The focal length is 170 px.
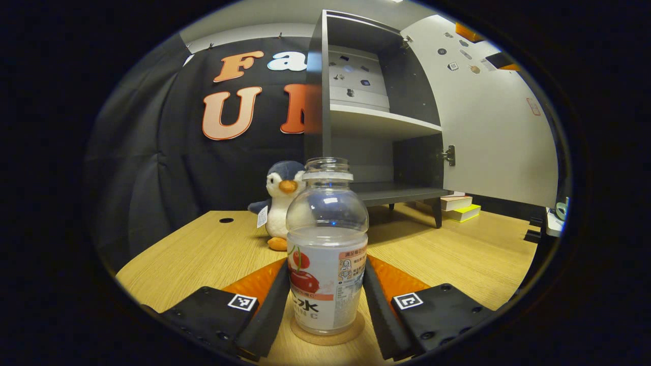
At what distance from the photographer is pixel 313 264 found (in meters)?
0.088

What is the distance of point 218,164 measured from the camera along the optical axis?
0.616 meters

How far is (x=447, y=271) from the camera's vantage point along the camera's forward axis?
194 millimetres

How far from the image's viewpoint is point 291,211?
0.106 metres

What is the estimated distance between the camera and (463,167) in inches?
11.52

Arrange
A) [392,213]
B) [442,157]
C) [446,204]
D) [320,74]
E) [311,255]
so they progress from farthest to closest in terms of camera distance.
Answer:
1. [392,213]
2. [446,204]
3. [442,157]
4. [320,74]
5. [311,255]

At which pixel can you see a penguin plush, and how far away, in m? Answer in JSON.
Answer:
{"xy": [282, 198], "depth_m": 0.337}

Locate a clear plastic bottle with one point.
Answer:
(326,254)

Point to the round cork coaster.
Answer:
(328, 339)

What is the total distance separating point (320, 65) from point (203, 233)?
0.598 meters

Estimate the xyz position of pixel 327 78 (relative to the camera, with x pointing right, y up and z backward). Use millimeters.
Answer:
(7, 236, -252)

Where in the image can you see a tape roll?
[559,208]

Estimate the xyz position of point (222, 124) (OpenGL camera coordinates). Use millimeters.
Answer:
(-472, 318, -592)

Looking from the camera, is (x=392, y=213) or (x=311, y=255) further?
(x=392, y=213)

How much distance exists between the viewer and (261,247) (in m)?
0.347

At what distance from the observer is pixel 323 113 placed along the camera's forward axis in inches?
10.27

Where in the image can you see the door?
(485, 48)

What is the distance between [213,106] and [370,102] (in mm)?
732

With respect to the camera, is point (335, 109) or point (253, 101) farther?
point (253, 101)

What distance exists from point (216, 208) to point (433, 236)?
2.814 ft

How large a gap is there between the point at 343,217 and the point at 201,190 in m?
0.794

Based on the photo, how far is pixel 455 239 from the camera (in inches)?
11.90

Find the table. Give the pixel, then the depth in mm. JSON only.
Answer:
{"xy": [203, 254], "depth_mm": 267}
